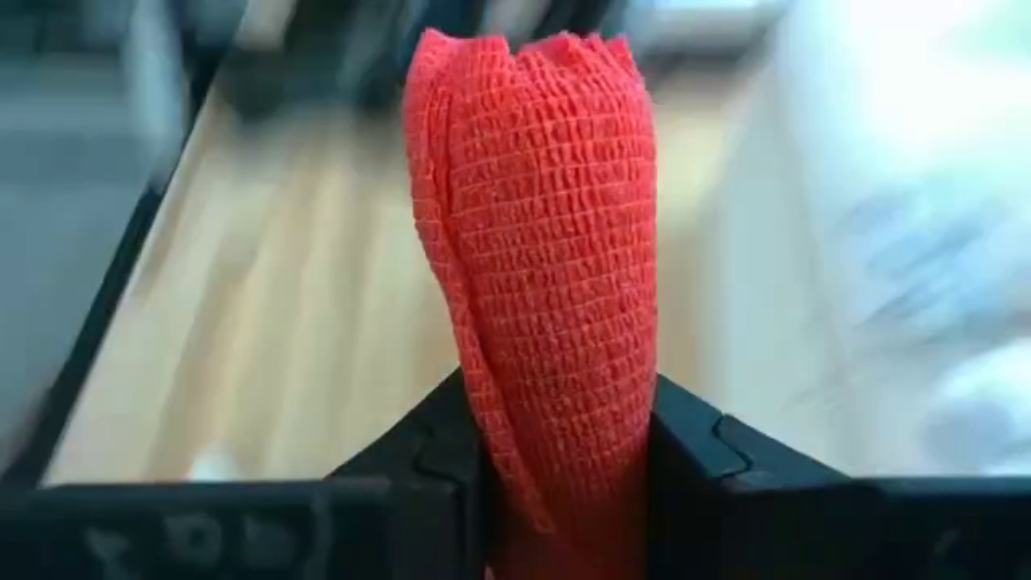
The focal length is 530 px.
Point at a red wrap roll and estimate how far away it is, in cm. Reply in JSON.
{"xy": [540, 242], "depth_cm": 6.7}
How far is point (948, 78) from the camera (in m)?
0.314
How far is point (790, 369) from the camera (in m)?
0.349
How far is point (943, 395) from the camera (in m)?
0.329
